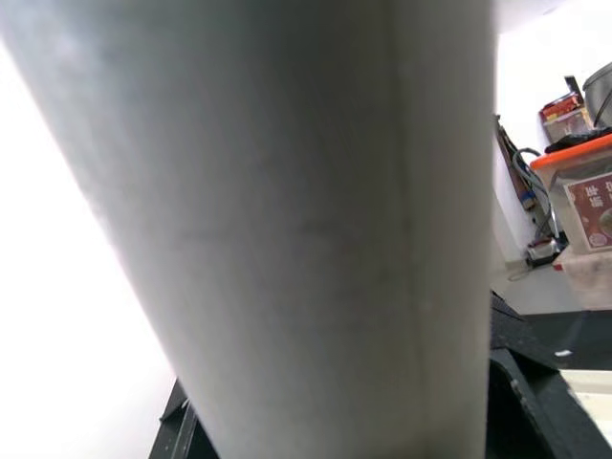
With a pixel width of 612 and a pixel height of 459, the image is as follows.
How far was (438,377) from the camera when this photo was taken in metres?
0.062

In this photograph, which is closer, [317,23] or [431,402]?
[317,23]

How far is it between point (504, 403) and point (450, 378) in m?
0.011

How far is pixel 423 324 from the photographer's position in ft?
0.190

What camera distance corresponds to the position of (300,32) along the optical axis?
0.140 ft

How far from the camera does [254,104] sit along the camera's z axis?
0.045 metres

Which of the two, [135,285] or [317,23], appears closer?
[317,23]

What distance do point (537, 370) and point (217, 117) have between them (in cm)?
6.5

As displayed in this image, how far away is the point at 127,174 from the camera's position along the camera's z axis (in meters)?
0.051

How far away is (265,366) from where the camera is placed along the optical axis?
5.9 centimetres

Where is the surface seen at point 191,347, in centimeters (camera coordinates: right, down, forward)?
(-1.8, 2.0, 6.2)

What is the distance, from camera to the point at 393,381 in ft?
0.198

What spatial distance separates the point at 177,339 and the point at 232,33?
0.152 feet

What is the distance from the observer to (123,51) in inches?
1.79

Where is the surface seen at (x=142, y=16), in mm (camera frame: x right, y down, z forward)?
(-19, -23, 44)

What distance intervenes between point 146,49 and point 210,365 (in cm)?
4.6

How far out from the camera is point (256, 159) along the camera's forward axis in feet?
0.151

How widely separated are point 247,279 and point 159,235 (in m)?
0.014

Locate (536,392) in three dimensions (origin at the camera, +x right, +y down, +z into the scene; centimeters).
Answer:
(3.8, 2.8, 6.4)
